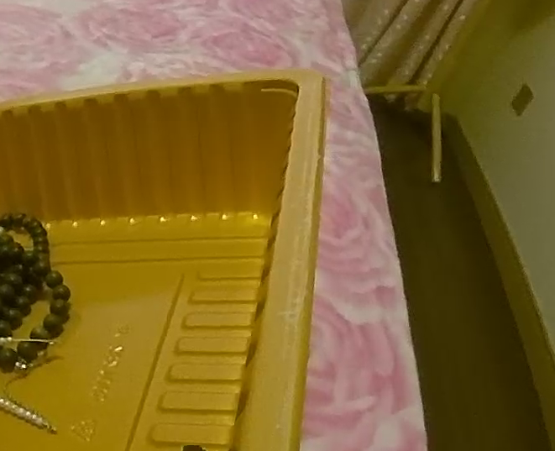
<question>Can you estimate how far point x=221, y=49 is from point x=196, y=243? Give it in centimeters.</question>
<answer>35.8 centimeters</answer>
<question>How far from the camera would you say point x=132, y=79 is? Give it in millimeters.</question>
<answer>500 millimeters</answer>
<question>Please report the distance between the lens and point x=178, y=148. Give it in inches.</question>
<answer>11.8 inches</answer>
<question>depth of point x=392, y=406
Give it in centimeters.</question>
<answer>31.7 centimeters</answer>
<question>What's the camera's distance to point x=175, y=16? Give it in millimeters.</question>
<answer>645 millimeters</answer>
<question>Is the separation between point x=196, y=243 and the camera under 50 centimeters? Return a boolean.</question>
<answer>true</answer>
